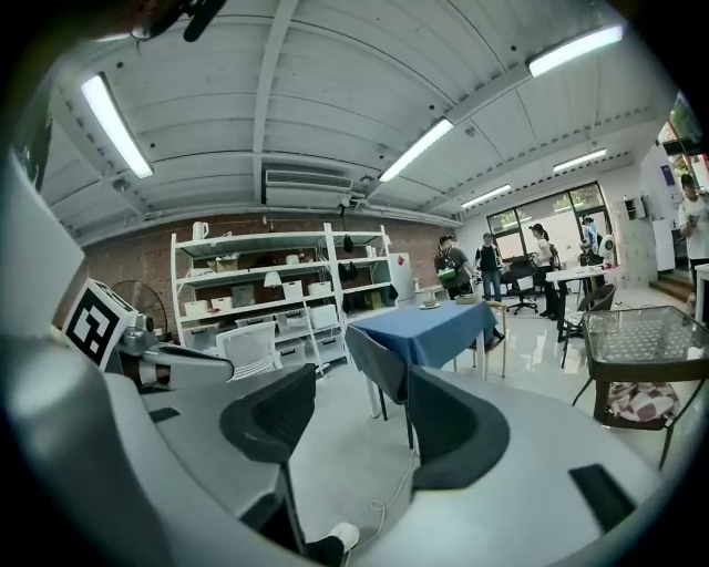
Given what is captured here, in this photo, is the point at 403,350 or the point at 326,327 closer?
the point at 403,350

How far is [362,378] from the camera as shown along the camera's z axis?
1750 mm

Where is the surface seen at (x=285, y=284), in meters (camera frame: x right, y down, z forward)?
(-0.924, -0.022, 2.041)

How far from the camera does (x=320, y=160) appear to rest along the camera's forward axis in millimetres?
1948

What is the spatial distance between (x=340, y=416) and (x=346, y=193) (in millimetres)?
2977

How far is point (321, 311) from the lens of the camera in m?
2.035

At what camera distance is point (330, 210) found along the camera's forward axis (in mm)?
2880

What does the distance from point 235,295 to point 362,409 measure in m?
1.771

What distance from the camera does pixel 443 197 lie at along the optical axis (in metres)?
3.520

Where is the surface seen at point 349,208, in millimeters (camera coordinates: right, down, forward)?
(-157, -1500, 3081)

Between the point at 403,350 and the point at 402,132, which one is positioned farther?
the point at 402,132

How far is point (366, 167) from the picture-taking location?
2.325 m

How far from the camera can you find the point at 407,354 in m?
0.637

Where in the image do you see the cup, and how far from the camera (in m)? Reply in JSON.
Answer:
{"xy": [431, 303], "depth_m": 1.149}

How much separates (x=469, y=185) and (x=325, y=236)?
329.3 cm

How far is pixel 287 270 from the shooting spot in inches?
83.00

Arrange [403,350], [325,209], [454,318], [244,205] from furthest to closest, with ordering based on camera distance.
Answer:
[325,209]
[244,205]
[454,318]
[403,350]

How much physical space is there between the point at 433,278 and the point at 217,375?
4.711 m
